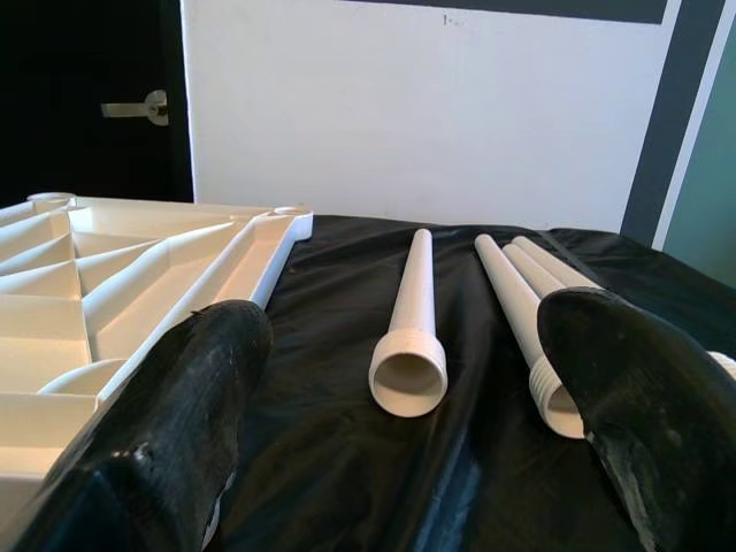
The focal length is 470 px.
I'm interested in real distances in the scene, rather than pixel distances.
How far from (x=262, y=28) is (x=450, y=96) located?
318 mm

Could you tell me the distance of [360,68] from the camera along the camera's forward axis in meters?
0.745

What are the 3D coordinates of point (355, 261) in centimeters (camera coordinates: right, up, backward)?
(-1.7, 0.7, -54.0)

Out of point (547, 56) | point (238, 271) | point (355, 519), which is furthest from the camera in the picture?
point (547, 56)

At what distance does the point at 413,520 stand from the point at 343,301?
24.8cm

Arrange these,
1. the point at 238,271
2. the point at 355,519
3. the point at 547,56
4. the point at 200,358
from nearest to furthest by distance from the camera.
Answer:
the point at 200,358, the point at 355,519, the point at 238,271, the point at 547,56

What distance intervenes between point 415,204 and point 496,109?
203 mm

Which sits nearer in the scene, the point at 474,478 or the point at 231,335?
the point at 231,335

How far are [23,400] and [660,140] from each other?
2.983ft

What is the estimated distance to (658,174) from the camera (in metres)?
0.803

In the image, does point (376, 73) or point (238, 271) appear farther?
point (376, 73)

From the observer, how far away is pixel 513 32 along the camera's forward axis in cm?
72.3

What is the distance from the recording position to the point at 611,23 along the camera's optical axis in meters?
0.717

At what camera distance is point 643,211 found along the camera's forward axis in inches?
32.36

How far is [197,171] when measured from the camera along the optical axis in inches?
31.44

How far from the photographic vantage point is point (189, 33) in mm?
732

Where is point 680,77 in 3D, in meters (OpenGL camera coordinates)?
(0.500, 0.306, -0.744)

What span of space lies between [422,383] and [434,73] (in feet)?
1.994

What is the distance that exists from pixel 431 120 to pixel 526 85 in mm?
160

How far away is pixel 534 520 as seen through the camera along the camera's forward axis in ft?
0.633

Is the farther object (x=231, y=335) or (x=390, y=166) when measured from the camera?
(x=390, y=166)

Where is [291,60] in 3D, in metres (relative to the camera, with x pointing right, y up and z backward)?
(-0.127, 0.334, -0.744)

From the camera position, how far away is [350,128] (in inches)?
30.53
